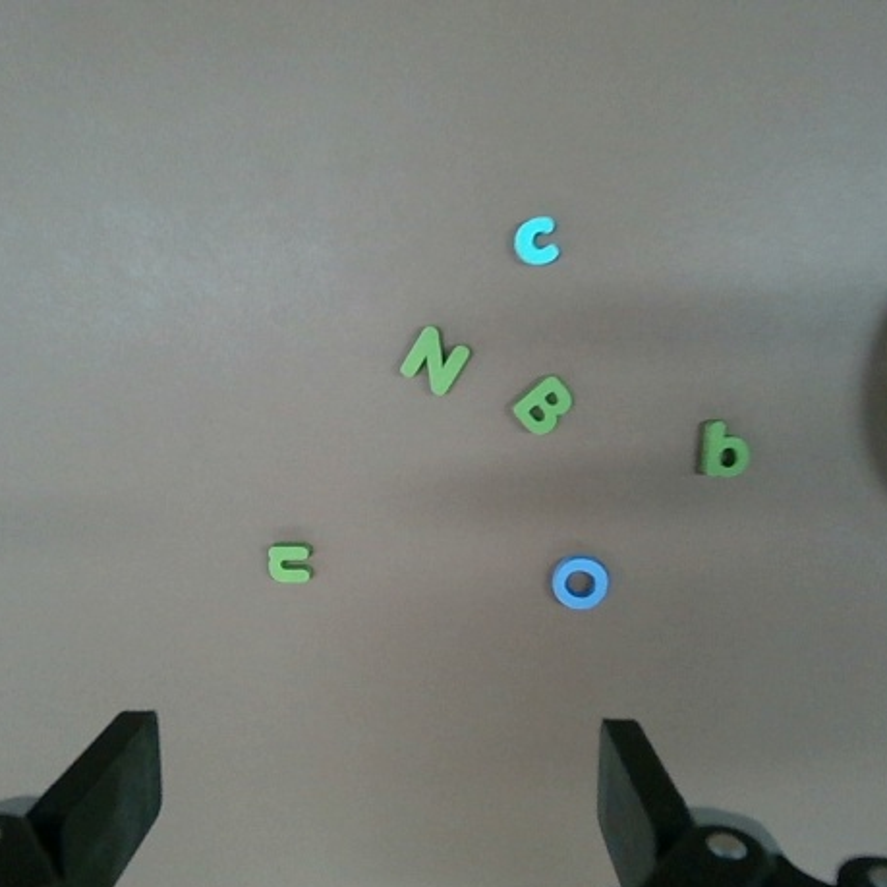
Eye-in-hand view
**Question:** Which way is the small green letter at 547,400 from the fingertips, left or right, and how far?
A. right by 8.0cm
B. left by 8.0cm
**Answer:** A. right by 8.0cm

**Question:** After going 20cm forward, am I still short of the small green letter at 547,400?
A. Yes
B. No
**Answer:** A. Yes

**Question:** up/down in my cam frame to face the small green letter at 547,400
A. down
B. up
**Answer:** B. up

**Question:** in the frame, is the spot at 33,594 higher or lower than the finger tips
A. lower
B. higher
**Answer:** B. higher

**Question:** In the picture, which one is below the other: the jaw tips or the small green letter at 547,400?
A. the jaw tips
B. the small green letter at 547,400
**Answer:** A. the jaw tips

